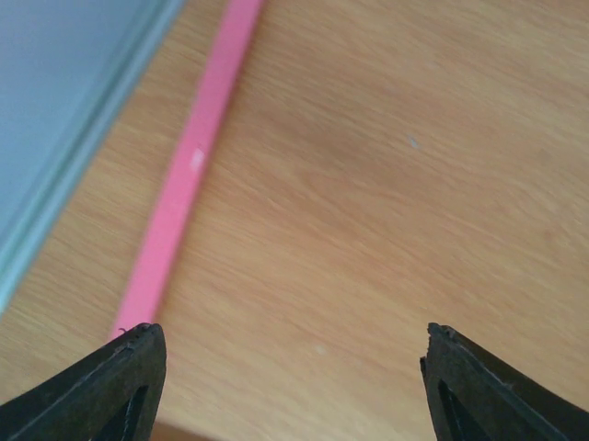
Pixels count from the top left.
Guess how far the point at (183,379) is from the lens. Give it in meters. 0.235
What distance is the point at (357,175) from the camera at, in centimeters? 25.2
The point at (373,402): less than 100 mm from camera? No
